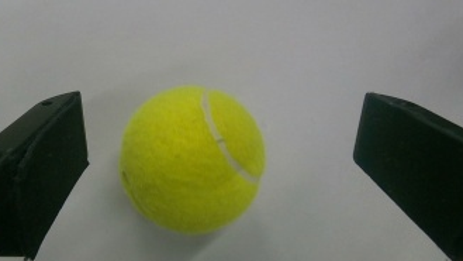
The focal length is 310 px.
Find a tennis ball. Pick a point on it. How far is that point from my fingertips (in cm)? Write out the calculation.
Where the fingertips would meet: pixel (216, 107), depth ~ 11.2 cm
Tennis ball: pixel (193, 160), depth ~ 11.4 cm
Forward = object depth - fingertip depth = 11.4 - 11.2 = 0.2 cm
Right of the fingertips ~ -0.8 cm
Down from the fingertips ~ 2.0 cm
Distance = sqrt(forward**2 + right**2 + down**2) = sqrt(0.2**2 + (-0.8)**2 + 2.0**2) = 2.2 cm
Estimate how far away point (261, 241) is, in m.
0.169
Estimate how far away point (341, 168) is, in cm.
19.8
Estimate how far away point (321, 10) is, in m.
0.249
